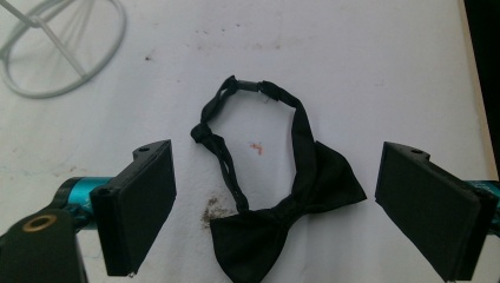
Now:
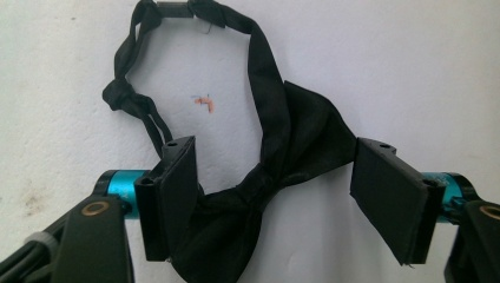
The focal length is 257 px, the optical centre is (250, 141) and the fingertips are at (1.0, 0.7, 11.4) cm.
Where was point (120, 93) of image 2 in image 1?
[204, 132]
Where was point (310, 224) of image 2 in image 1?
[323, 248]
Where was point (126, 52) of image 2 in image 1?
[212, 107]
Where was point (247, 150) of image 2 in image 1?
[282, 184]
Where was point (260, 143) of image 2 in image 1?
[292, 180]
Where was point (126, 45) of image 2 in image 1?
[213, 102]
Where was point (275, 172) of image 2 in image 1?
[302, 201]
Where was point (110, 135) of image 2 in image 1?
[186, 159]
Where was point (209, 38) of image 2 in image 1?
[266, 106]
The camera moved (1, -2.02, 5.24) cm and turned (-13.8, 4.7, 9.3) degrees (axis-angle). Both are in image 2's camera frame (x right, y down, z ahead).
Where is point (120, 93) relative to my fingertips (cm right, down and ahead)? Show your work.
In image 1: (204, 132)
Lens distortion: small
Without the rotation = (204, 132) rotated by (13.8, -4.7, -9.3) degrees = (174, 78)
Shift in x = 174 - 120 = 54 px
Pixels from centre = 174 - 250 = -76 px
Depth = (focal length * move right - pixels from centre * move ahead) / shift = (257 * 1 - (-76) * 5.24) / 54 = (257 - (-398.24)) / 54 = 655.24 / 54 = 12.1 cm
Right of the camera = (x - centre x) * depth / focal length = (120 - 250) * 12.1 / 257 = -6.1 cm
Down from the camera = (y - centre y) * depth / focal length = (93 - 141) * 12.1 / 257 = -2.3 cm
Offset = (right, down, depth) - fingertips = (-6.1, -2.3, 12.1) - (1.0, 0.7, 11.4) = (-7.1, -3.0, 0.7) cm
Between the fingers? no
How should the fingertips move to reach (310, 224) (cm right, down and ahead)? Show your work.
In image 1: (323, 248)
Lens distortion: small
Without the rotation = (323, 248) rotated by (13.8, -4.7, -9.3) degrees = (307, 169)
Shift in y = 169 - 224 = -55 px
Pixels from centre = 169 - 141 = 28 px
Depth = (focal length * move down - pixels from centre * move ahead) / shift = (257 * (-2.02) - 28 * 5.24) / (-55) = (-519.14 - 146.72) / (-55) = -665.86 / (-55) = 12.1 cm
Right of the camera = (x - centre x) * depth / focal length = (310 - 250) * 12.1 / 257 = 2.8 cm
Down from the camera = (y - centre y) * depth / focal length = (224 - 141) * 12.1 / 257 = 3.9 cm
Offset = (right, down, depth) - fingertips = (2.8, 3.9, 12.1) - (1.0, 0.7, 11.4) = (1.8, 3.2, 0.7) cm
Between the fingers? no
